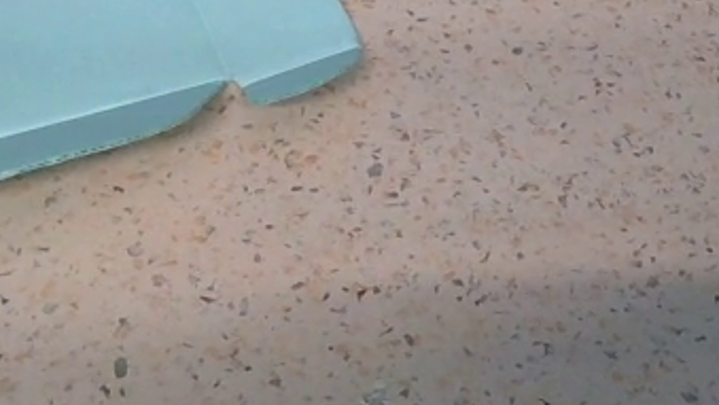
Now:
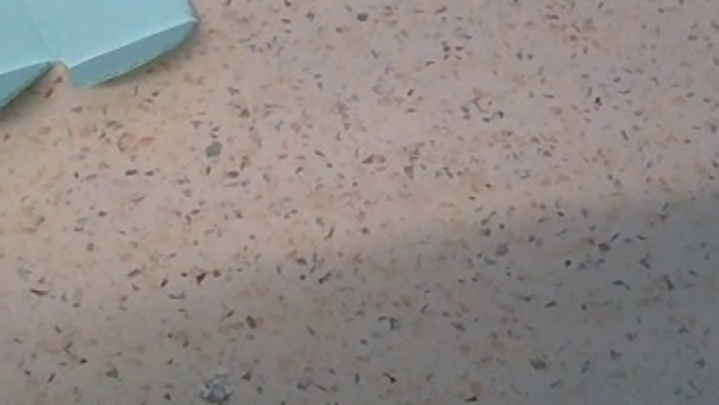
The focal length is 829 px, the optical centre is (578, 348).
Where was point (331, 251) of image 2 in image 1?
[487, 274]
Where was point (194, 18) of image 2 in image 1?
[358, 45]
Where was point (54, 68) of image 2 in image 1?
[227, 87]
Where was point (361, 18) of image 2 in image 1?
[516, 51]
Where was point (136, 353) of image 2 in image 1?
[299, 363]
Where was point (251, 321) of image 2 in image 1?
[409, 338]
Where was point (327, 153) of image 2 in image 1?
[484, 179]
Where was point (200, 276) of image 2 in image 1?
[360, 292]
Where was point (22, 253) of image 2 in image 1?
[193, 260]
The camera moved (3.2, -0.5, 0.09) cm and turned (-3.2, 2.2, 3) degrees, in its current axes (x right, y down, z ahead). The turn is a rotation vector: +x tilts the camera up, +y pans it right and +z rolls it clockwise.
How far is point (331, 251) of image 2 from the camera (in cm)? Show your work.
In image 1: (487, 274)
Lens distortion: small
With the camera's turn undone = (487, 274) rotated by (3.2, -2.2, -3) degrees = (449, 232)
Shift in x = 449 - 331 = 118 px
Pixels from centre = 449 - 578 = -129 px
Depth = (focal length * move right - pixels from centre * move ahead) / shift = (829 * 3.2 - (-129) * 0.09) / 118 = (2652.8 - (-11.61)) / 118 = 2664.41 / 118 = 22.6 cm
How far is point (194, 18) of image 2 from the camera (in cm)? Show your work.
In image 1: (358, 45)
Lens distortion: small
With the camera's turn undone = (358, 45) rotated by (3.2, -2.2, -3) degrees = (301, 1)
Shift in x = 301 - 194 = 107 px
Pixels from centre = 301 - 578 = -277 px
Depth = (focal length * move right - pixels from centre * move ahead) / shift = (829 * 3.2 - (-277) * 0.09) / 107 = (2652.8 - (-24.93)) / 107 = 2677.73 / 107 = 25.0 cm
